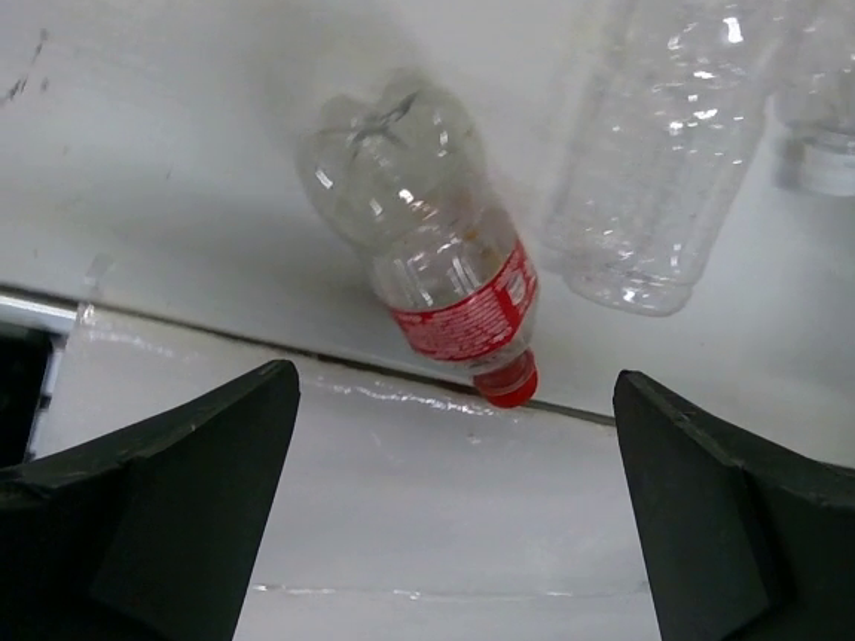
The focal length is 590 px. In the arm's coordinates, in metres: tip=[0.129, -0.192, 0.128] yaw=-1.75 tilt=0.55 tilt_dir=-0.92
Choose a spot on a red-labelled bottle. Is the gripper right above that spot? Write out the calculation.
Red-labelled bottle: pixel (439, 272)
Going straight down, the gripper lands at: (376, 263)
Error right in the image: about 0.020 m
Error up in the image: about -0.002 m
Image right, in the arm's axes = (cos(yaw), sin(yaw)) = (cos(-1.75), sin(-1.75)) = (-0.178, -0.984)
Image up, in the arm's axes = (-sin(yaw), cos(yaw)) = (0.984, -0.178)
Move = error right * image right + error up * image up = 0.020 * (-0.178, -0.984) + (-0.002) * (0.984, -0.178) = (-0.006, -0.019) m
Goal = tip + move = (0.129, -0.192) + (-0.006, -0.019) = (0.123, -0.211) m
Length of the move = sqrt((-0.006)^2 + (-0.019)^2) = 0.01992 m
Lined up (within 0.02 m)? 0.01992 < 0.02, so yes
